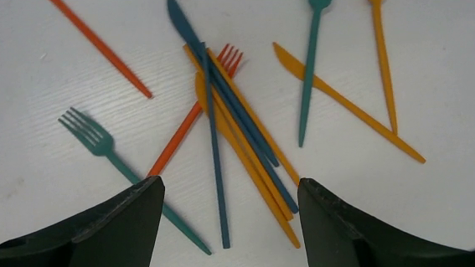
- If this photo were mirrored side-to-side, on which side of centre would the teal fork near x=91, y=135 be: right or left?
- right
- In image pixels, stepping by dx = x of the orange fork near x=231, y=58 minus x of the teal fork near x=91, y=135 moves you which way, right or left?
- right
